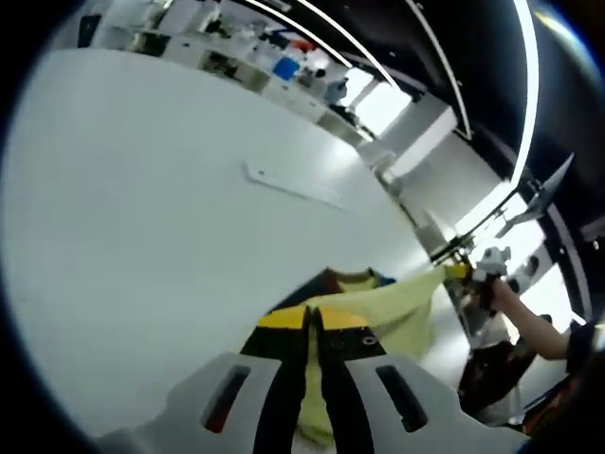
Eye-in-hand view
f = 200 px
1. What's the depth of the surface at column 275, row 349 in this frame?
Approximately 0.072 m.
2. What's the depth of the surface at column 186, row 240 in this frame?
Approximately 0.179 m.
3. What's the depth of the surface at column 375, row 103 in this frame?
Approximately 4.480 m.
